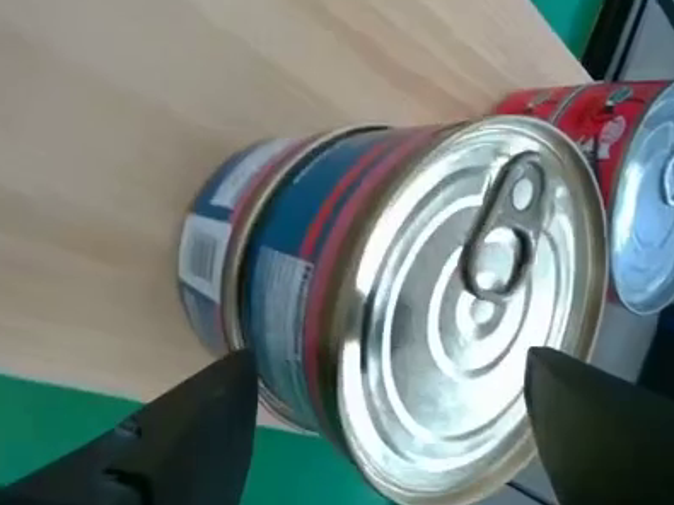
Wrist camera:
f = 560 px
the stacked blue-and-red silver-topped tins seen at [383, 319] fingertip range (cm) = 1.2
